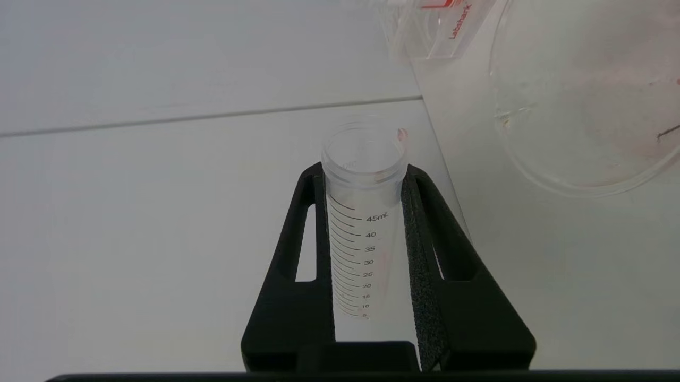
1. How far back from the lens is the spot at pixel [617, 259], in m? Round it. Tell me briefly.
Looking through the camera, the spot at pixel [617, 259] is about 0.22m away.
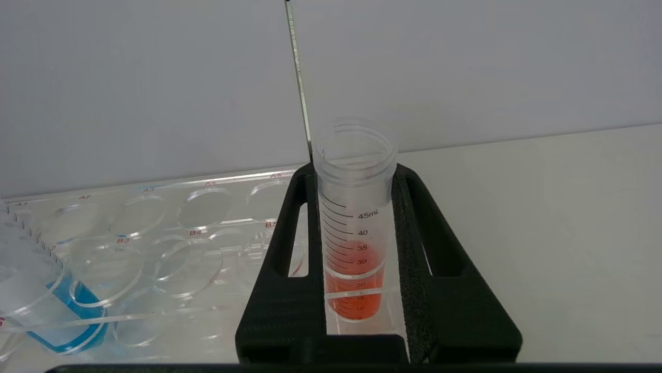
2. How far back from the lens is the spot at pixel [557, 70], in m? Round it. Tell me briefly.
Looking through the camera, the spot at pixel [557, 70] is about 0.27m away.
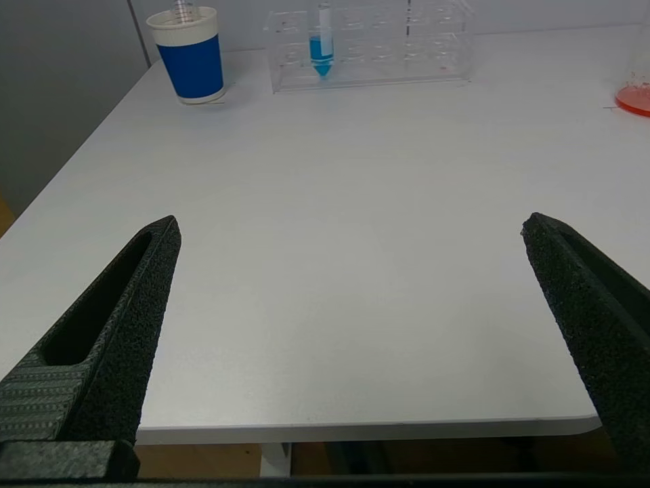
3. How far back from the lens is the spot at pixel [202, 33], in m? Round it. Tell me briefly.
Looking through the camera, the spot at pixel [202, 33] is about 0.47m away.
